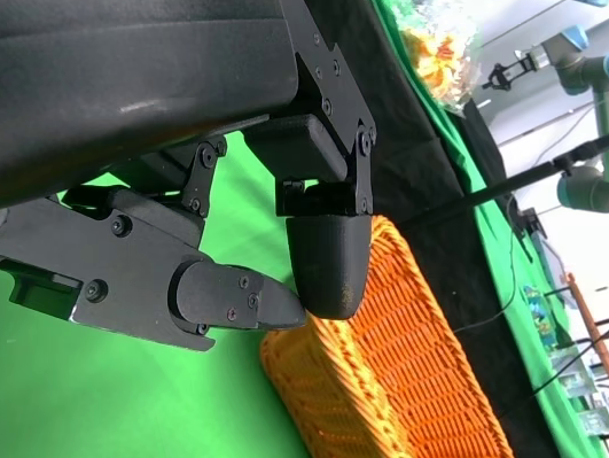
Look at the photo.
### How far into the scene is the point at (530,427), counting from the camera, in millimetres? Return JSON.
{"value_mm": 882}

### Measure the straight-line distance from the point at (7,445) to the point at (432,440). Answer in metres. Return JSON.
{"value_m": 0.372}

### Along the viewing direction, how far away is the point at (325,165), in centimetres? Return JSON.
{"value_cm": 12.2}

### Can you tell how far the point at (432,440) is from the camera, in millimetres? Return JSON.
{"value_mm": 435}

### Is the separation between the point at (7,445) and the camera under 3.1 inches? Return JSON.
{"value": false}

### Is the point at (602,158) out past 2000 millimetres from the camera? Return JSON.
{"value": false}

